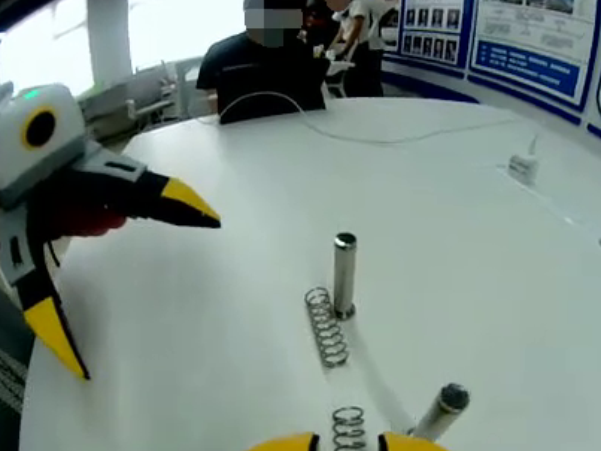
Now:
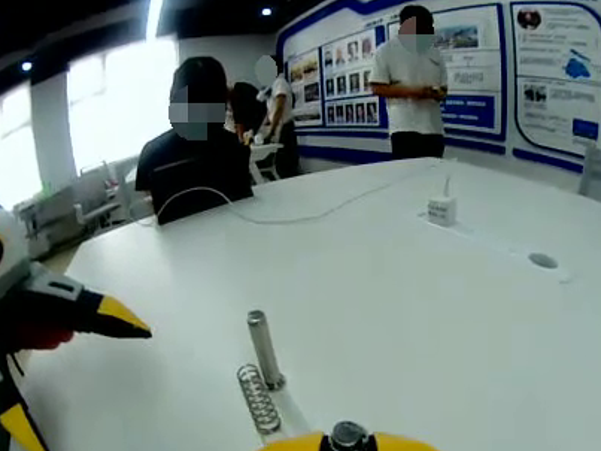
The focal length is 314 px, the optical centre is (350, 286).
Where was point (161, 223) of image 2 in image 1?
[224, 123]
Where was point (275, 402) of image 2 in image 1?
[344, 333]
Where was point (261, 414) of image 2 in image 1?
[328, 344]
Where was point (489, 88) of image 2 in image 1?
[576, 58]
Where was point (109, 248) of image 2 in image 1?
[163, 142]
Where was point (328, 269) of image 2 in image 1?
[407, 199]
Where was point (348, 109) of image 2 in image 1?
[426, 42]
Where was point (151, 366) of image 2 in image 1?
[206, 272]
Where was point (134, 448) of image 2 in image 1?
[178, 364]
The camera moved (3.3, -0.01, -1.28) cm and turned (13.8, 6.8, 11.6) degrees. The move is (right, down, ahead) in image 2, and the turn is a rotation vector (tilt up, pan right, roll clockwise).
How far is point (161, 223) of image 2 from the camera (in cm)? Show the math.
Match in image 1: (224, 123)
Lens distortion: too large to triangulate
Depth by eye ≈ 56.3 cm
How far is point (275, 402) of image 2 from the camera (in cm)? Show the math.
Match in image 1: (344, 333)
Lens distortion: too large to triangulate
Depth by eye ≈ 19.0 cm
